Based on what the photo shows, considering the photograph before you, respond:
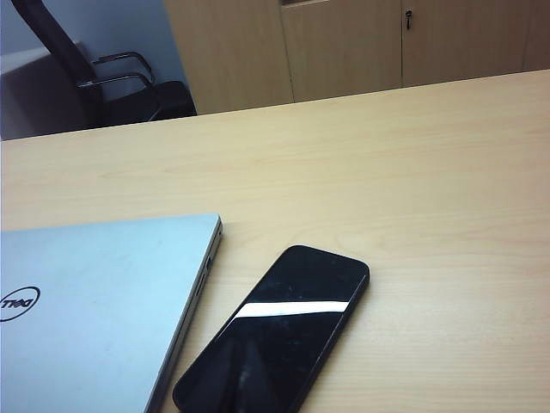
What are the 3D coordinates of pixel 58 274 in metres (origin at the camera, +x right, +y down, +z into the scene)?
(-0.208, 0.065, 0.369)

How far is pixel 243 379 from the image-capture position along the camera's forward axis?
9.95 inches

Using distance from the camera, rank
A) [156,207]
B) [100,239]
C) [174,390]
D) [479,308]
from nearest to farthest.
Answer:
[174,390], [479,308], [100,239], [156,207]

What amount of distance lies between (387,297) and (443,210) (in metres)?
0.126

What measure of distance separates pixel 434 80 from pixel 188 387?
1828 mm

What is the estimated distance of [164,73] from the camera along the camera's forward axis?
238.5cm

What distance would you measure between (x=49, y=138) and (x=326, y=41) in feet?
4.243

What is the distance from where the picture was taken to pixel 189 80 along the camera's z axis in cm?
189.9

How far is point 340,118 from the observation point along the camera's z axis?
61.9 centimetres

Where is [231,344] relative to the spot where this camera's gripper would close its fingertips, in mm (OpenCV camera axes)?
(-25, 62, 182)

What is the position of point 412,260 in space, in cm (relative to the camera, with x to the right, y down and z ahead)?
(11.2, 4.7, 33.2)

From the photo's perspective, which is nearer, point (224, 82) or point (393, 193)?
point (393, 193)

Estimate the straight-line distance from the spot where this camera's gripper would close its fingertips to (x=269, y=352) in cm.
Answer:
18.2

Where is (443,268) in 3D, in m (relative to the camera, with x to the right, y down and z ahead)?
(0.133, 0.052, 0.318)

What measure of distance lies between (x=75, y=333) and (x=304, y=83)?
1.707 m

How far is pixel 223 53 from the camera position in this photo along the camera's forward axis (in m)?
1.811

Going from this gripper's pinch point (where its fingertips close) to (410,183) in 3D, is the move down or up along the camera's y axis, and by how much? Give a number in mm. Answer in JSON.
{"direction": "up", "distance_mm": 61}

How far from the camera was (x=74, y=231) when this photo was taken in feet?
1.406

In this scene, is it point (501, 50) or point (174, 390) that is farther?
point (501, 50)

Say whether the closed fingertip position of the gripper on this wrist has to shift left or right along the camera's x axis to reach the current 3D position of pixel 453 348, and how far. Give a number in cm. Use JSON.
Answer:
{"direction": "right", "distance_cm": 12.3}

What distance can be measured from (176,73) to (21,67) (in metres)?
0.797

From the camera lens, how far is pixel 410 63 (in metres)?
1.744

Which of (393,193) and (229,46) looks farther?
(229,46)

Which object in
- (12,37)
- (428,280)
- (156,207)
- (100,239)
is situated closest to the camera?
(428,280)

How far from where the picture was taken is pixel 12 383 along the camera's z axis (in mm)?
273

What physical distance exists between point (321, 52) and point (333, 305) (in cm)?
166.2

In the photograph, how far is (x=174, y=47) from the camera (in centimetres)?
228.8
